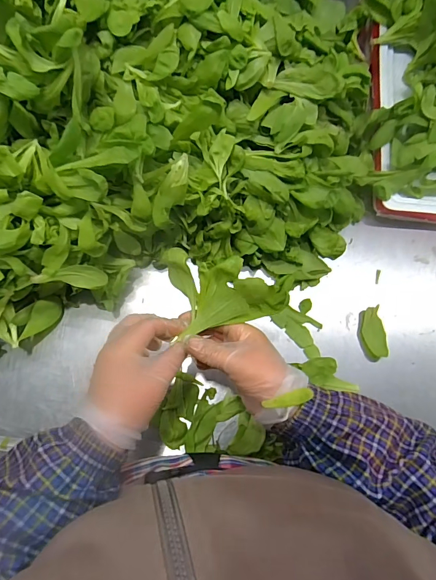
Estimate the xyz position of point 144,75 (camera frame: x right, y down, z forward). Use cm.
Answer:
(-8.5, -24.7, 42.6)

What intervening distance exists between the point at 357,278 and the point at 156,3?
42.6cm

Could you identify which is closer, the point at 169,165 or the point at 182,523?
the point at 182,523

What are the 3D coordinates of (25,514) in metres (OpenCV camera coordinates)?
(-0.146, 0.170, 0.280)

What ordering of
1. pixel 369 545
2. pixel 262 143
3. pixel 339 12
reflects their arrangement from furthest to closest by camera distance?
pixel 339 12 > pixel 262 143 > pixel 369 545

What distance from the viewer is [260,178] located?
17.99 inches

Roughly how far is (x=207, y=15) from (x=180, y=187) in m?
0.19

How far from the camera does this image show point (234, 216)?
0.48 m

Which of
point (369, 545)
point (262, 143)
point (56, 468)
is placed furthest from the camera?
point (262, 143)

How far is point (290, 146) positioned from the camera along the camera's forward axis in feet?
1.51

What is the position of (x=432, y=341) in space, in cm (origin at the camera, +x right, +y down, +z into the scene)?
(29.6, 7.2, 51.3)

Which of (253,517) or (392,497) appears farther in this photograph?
(392,497)

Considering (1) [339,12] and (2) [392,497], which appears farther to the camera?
(1) [339,12]

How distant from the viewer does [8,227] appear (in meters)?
0.41

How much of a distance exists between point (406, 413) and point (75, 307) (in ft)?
1.55

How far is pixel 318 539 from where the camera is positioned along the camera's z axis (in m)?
0.21

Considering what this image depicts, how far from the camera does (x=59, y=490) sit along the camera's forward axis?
0.28 metres

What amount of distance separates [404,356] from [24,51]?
575mm

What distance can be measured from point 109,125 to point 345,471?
43.1 cm

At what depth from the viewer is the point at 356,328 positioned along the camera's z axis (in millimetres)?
517

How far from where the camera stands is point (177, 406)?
477 mm

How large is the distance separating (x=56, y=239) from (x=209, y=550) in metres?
0.35

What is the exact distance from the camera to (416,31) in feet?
1.89
